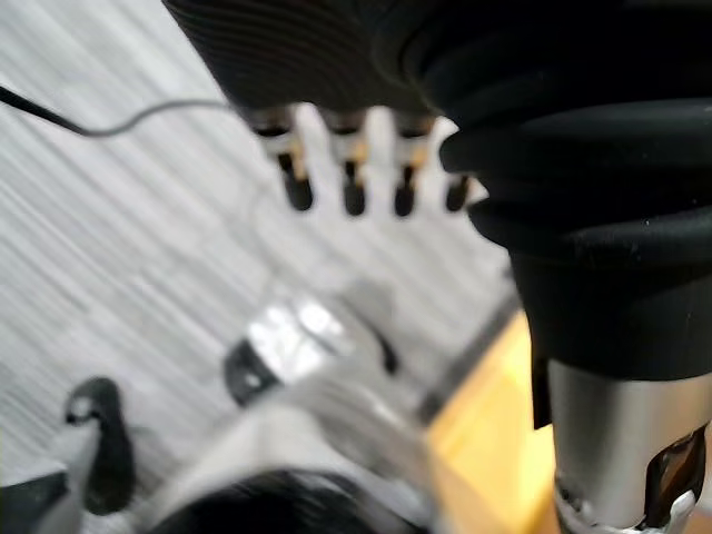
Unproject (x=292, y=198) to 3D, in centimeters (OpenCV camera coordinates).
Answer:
(-4.0, -4.2, 18.1)

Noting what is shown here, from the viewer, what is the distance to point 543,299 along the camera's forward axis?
67 mm

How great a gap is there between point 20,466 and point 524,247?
724 millimetres

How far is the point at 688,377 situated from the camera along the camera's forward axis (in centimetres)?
5.7

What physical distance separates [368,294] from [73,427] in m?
0.47

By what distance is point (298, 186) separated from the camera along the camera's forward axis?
0.564ft

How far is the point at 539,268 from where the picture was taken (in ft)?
0.21

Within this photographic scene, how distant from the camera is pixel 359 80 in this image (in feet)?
0.31

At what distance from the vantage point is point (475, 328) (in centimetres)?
61.7

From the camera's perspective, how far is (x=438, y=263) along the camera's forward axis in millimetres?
607

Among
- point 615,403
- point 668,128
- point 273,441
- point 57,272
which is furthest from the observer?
point 57,272

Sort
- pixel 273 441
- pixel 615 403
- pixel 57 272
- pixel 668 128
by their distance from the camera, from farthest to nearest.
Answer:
pixel 57 272
pixel 273 441
pixel 615 403
pixel 668 128

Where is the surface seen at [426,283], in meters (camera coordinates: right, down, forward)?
(0.108, 0.012, 0.598)

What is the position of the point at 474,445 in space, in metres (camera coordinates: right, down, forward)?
(0.124, 0.195, 0.388)

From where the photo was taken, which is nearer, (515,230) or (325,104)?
(515,230)

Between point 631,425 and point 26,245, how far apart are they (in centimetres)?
71.2

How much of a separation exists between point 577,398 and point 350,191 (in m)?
0.15

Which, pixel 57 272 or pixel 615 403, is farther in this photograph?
pixel 57 272

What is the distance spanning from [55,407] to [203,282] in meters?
0.27

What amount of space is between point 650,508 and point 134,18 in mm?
781

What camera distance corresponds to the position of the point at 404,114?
11.9 cm

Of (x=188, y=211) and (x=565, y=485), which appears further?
(x=188, y=211)

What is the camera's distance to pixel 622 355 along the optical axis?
0.06 metres
